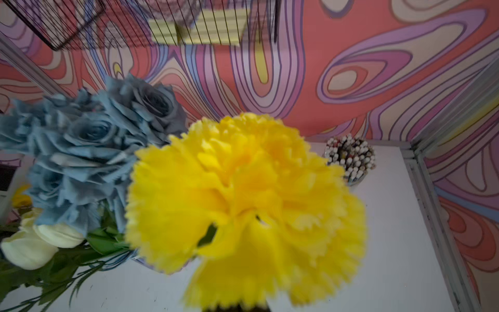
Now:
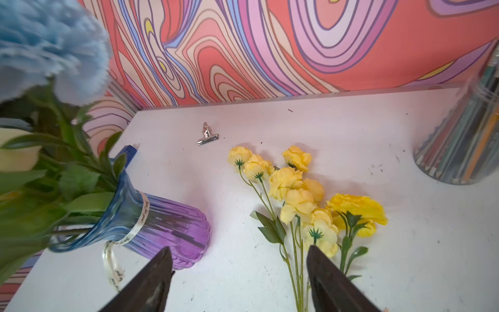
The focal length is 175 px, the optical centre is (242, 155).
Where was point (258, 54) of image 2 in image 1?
[213, 103]
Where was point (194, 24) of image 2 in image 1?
[160, 75]
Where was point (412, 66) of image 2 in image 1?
[314, 126]
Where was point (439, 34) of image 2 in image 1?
[325, 111]
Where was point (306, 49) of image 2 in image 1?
[248, 105]
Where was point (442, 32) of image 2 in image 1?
[327, 111]
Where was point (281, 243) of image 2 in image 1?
hidden
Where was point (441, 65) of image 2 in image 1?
[330, 127]
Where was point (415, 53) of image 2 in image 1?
[315, 119]
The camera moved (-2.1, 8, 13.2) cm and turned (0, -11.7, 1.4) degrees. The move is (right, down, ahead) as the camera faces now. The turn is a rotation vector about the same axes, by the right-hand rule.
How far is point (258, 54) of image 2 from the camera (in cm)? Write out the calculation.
Same point in image 1: (213, 103)
Lens distortion: small, but non-square pixels can throw off triangulation
Depth by eye ~ 44.4 cm
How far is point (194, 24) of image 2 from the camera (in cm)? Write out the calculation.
Same point in image 1: (160, 75)
Lens distortion: small, but non-square pixels can throw off triangulation
Depth by eye ~ 43.2 cm
